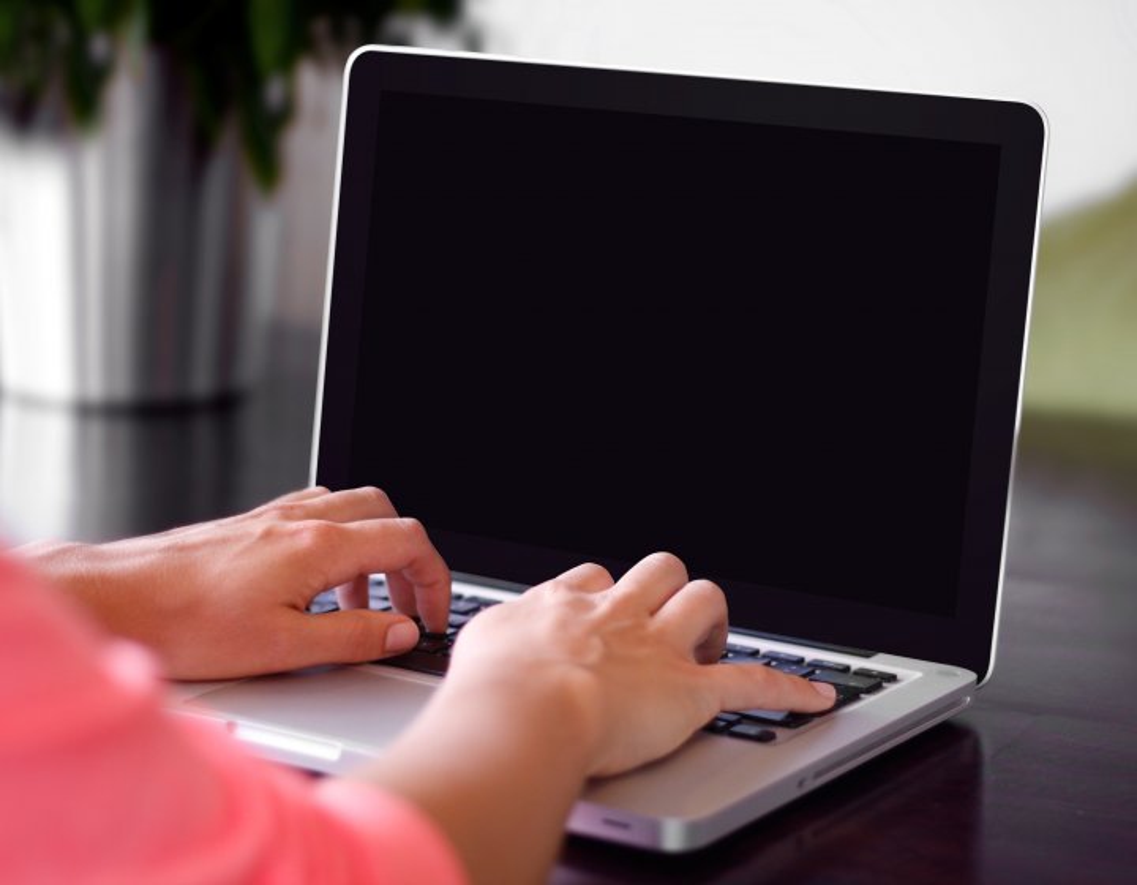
The distance from the camera to the laptop is 111 centimetres.
Between pixel (507, 667) and pixel (640, 252), the one closer to the camera is pixel (507, 667).
The vector from the laptop keyboard at (735, 655) to the laptop at (679, 389) has a length of 12 centimetres.
